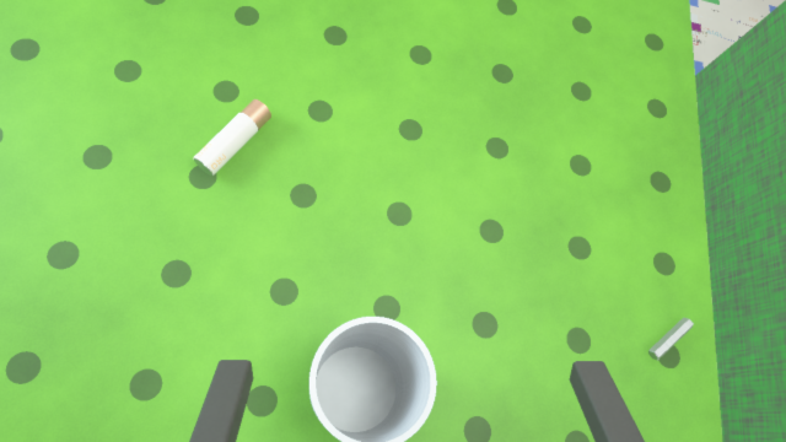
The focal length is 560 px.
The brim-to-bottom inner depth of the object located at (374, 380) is 6 centimetres.
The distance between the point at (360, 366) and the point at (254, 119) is 15 centimetres.
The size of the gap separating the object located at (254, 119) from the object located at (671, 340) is 26 centimetres.
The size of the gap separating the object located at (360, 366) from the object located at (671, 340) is 15 centimetres.
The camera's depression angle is 68°.
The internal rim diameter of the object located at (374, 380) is 5 centimetres.
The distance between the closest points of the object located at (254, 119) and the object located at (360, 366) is 12 centimetres.
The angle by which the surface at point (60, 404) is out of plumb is 90°.
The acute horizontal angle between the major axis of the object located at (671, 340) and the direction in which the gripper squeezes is 37°.
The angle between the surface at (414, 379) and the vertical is 3°.
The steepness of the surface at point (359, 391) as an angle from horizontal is 0°.
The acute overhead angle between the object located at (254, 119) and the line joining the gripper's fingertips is 54°.
